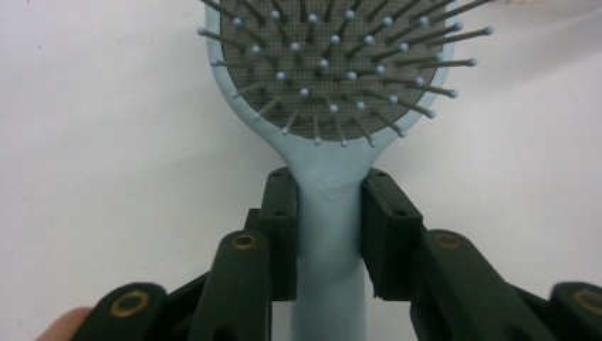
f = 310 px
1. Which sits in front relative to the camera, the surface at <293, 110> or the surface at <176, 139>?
The surface at <293, 110> sits closer.
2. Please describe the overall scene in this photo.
A black two-jawed gripper holds a light blue hairbrush by its handle above a pale surface. The brush's bristles have rounded tips and are set in a dark grey pad. Part of what appears to be a fingertip is visible at the lower left edge.
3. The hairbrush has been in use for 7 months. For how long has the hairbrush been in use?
The hairbrush has been in use for 7 months.
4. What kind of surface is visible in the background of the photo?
The background is a plain, smooth, whitish surface.
